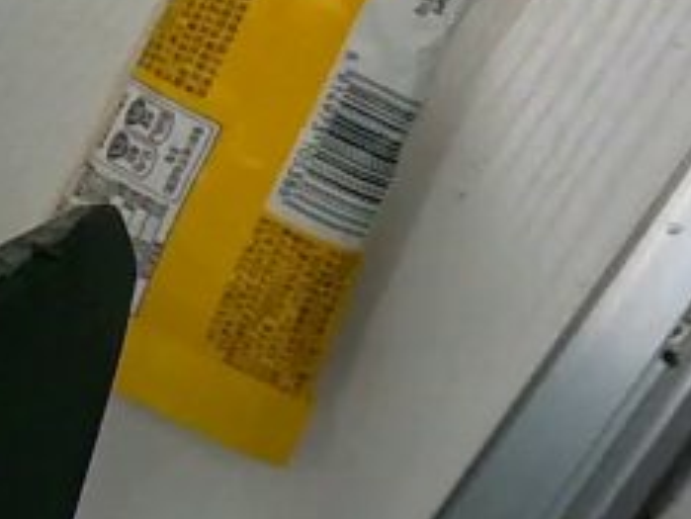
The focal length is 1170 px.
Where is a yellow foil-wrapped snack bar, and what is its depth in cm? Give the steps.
Pixel: (247, 155)
Endpoints: (165, 10), (409, 132)
Size in pixels = sqrt((409 - 165)**2 + (132 - 10)**2) = 273 px
Actual size ~ 5.3 cm
Distance = focal length * actual size / size in pixels = 1170 * 5.3 / 273 = 22.7 cm
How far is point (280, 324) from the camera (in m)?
0.224
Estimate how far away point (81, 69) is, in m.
0.233
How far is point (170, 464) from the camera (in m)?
0.241
